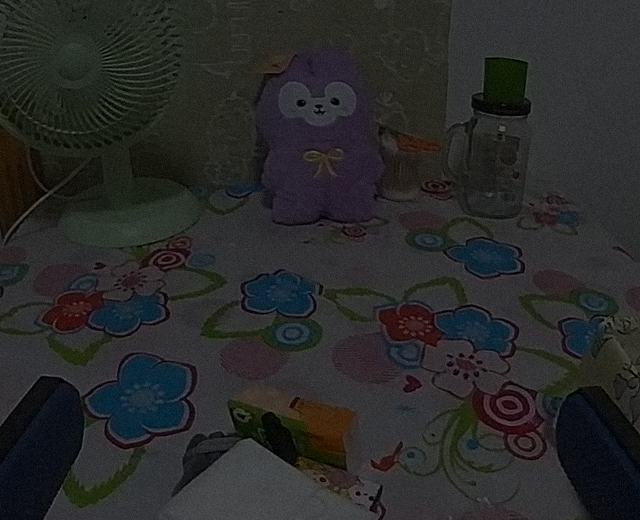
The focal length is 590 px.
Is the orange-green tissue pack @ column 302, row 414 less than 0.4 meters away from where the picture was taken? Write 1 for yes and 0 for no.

1

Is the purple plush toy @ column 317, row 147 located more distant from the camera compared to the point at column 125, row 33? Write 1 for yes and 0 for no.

1

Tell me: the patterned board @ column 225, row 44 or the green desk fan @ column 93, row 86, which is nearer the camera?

The green desk fan.

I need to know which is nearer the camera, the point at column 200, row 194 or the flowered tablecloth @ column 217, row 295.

The flowered tablecloth @ column 217, row 295.

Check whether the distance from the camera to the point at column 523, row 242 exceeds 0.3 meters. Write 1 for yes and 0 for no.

1

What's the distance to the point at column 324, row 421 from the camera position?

About 0.311 meters.

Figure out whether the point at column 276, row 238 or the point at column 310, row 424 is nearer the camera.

The point at column 310, row 424.

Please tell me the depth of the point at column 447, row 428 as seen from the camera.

About 0.380 meters.

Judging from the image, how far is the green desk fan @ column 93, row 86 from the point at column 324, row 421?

About 0.375 meters.

